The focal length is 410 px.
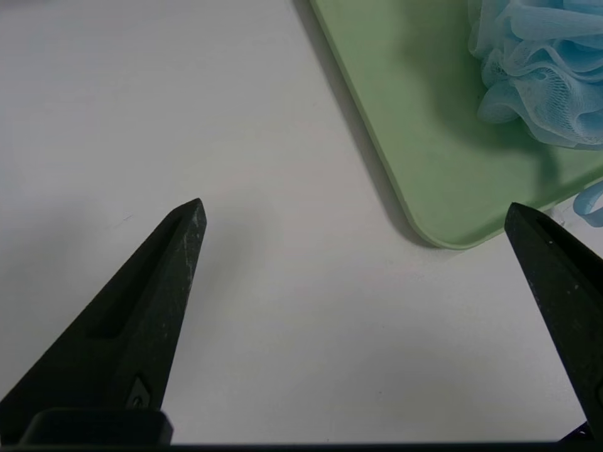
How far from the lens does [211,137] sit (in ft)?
0.774

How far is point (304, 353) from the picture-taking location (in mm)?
229

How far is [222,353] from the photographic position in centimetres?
22.1

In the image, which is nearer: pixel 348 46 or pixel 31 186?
pixel 31 186

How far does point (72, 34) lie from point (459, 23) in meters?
0.242

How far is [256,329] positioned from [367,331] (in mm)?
65

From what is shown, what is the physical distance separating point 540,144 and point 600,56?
91 mm

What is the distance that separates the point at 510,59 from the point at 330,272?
0.156m

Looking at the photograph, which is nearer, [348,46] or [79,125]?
[79,125]

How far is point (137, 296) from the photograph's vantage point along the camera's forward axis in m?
0.086

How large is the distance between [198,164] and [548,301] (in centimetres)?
18.8

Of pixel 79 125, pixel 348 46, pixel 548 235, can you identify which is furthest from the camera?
pixel 348 46

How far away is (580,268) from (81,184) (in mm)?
226

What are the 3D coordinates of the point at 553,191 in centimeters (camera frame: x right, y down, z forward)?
(17.4, -2.4, 26.9)

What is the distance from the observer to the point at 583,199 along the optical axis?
246 millimetres

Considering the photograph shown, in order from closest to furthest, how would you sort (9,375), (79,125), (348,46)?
(9,375) < (79,125) < (348,46)

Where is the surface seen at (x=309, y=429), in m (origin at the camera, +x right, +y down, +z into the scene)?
(0.005, 0.113, 0.224)

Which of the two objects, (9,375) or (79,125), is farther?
(79,125)

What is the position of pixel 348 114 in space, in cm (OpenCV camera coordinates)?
(3.0, -7.0, 25.3)

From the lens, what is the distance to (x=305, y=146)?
245 mm

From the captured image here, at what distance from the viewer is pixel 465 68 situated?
270 mm

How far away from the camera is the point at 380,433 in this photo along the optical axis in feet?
0.754

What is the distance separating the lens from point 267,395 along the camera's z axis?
22.2 cm
